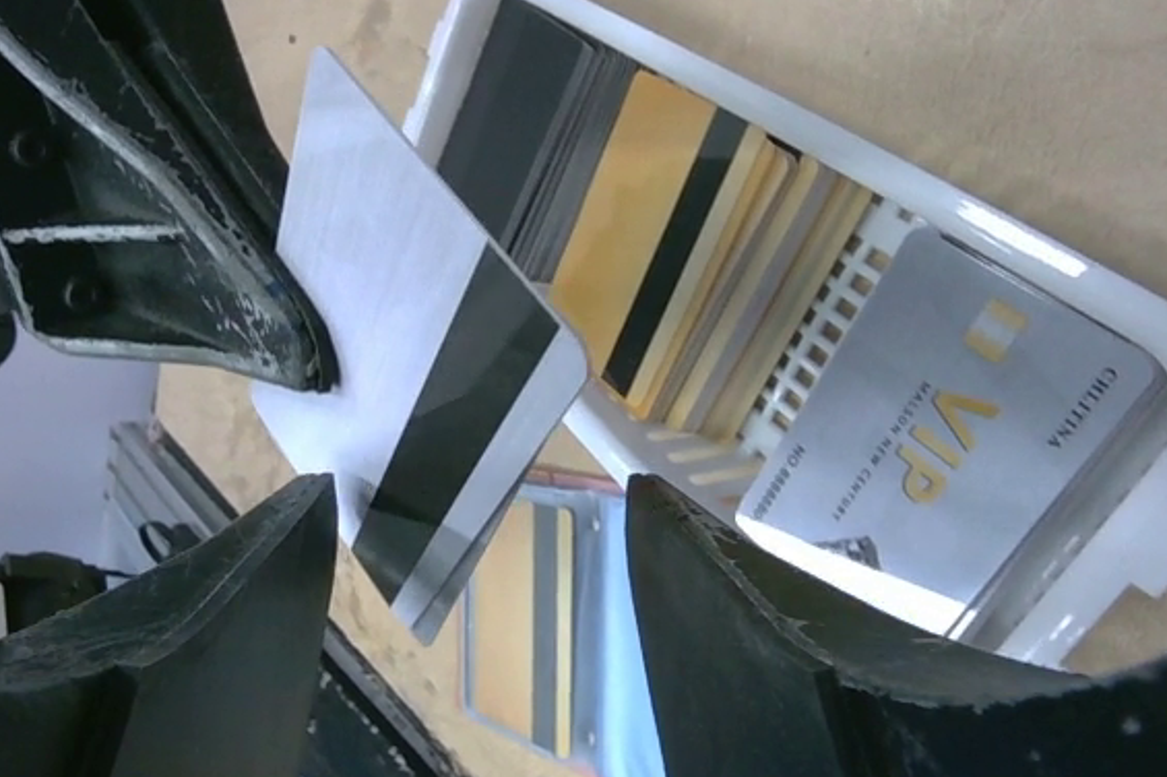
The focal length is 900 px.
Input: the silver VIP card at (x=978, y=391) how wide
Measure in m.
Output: Approx. 0.053 metres
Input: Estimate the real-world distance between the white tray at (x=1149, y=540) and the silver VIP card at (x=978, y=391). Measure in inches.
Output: Approx. 1.6 inches
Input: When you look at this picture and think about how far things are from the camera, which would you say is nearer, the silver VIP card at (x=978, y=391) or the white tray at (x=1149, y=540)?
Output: The white tray
